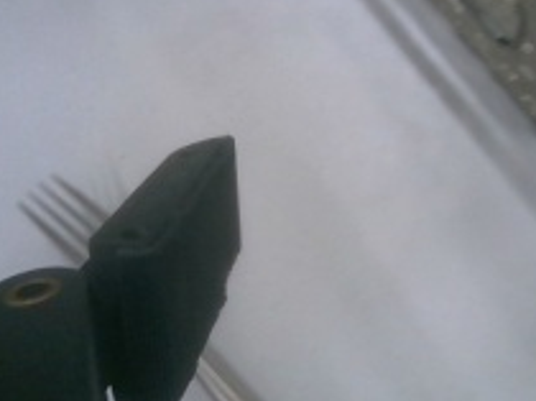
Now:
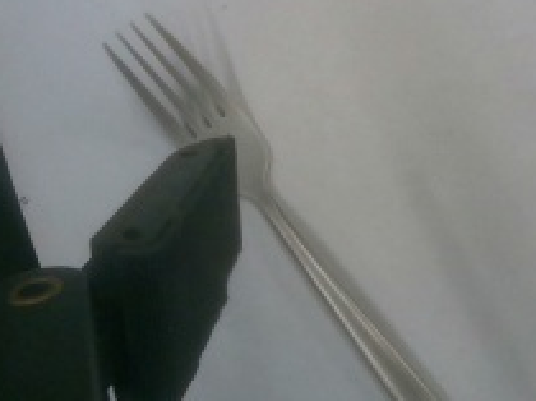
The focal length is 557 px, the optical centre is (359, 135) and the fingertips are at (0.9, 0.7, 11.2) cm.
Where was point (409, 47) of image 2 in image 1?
[270, 172]
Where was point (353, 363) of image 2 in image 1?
out of view
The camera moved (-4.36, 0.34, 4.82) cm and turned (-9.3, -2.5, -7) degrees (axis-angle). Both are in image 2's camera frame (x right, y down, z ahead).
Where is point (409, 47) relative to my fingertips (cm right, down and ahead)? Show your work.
Match in image 1: (270, 172)
Lens distortion: small
With the camera's turn undone = (270, 172) rotated by (9.3, 2.5, 7) degrees = (296, 72)
Disparity in x = 296 - 409 = -113 px
Pixels from centre = 296 - 359 = -63 px
Depth = (focal length × move right - pixels from centre × move ahead) / disparity = (557 × (-4.36) - (-63) × 4.82) / (-113) = (-2428.52 - (-303.66)) / (-113) = -2124.86 / (-113) = 18.8 cm
Right of the camera = (x - centre x) × depth / focal length = (409 - 359) × 18.8 / 557 = 1.7 cm
Down from the camera = (y - centre y) × depth / focal length = (47 - 135) × 18.8 / 557 = -3.0 cm
Offset = (right, down, depth) - fingertips = (1.7, -3.0, 18.8) - (0.9, 0.7, 11.2) = (0.8, -3.7, 7.6) cm
Between the fingers? no
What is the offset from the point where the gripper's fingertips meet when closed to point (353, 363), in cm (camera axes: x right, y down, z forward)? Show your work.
Match in image 1: out of view, so can't triangulate
Depth ≈ 16.6 cm
Right of the camera = (x - centre x) × depth / focal length = (353 - 359) × 16.6 / 557 = -0.2 cm
Down from the camera = (y - centre y) × depth / focal length = (363 - 135) × 16.6 / 557 = 6.8 cm
Offset = (right, down, depth) - fingertips = (-0.2, 6.8, 16.6) - (0.9, 0.7, 11.2) = (-1.1, 6.1, 5.4) cm
Between the fingers? no
